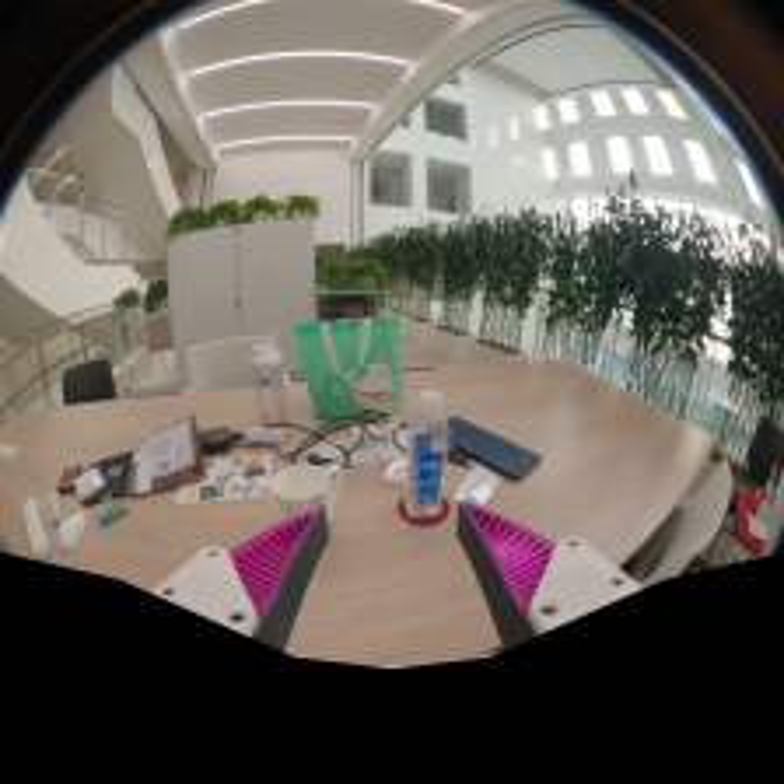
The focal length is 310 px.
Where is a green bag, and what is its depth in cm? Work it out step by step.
Pixel: (348, 365)
Endpoints: (345, 319), (352, 413)
Span in the image = √((352 − 345)² + (413 − 319)²) = 94 px
True span ≈ 24.7 cm
Distance = focal length × true span / span in the image = 310 × 24.7 / 94 = 81.5 cm
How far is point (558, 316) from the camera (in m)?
2.528
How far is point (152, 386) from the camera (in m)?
2.853
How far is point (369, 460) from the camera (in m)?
0.635
